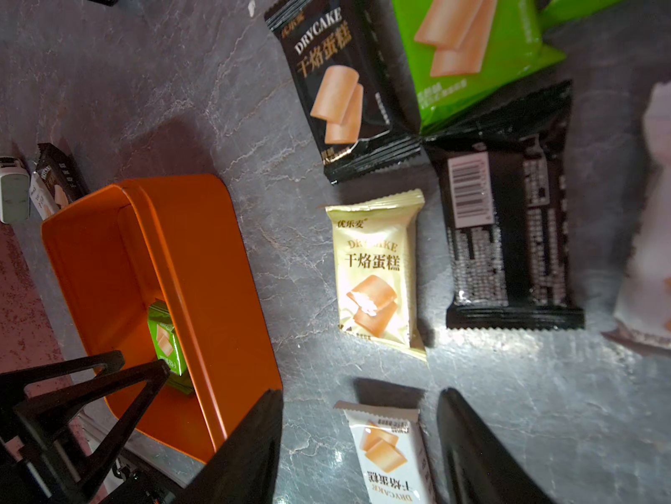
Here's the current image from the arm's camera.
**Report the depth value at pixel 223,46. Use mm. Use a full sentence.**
The distance from the camera to pixel 223,46 is 180 millimeters.

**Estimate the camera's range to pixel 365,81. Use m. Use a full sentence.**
From the viewpoint of this photo, pixel 365,81 is 0.122 meters away.

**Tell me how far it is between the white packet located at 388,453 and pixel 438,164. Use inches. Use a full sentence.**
Between the white packet located at 388,453 and pixel 438,164, the distance is 6.3 inches.

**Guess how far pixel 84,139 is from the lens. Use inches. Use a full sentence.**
Pixel 84,139 sits 12.3 inches from the camera.

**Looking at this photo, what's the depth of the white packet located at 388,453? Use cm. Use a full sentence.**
The white packet located at 388,453 sits 17.2 centimeters from the camera.

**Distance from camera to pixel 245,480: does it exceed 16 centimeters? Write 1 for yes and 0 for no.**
0

